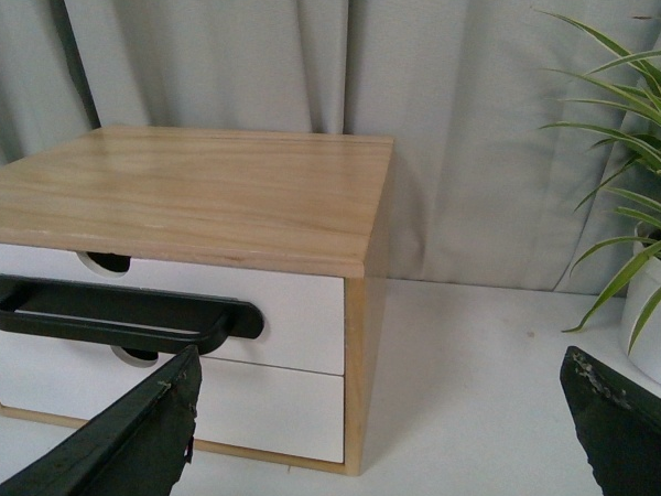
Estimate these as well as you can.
camera to point [134, 153] distance pls
Answer:
I'd estimate 44.3 cm.
Which lies at a shorter distance from the camera: point [140, 315] or point [38, 480]?
Answer:
Looks like point [38, 480].
Please report the distance between the lens and point [252, 348].
Answer:
Estimated at 29.9 cm.
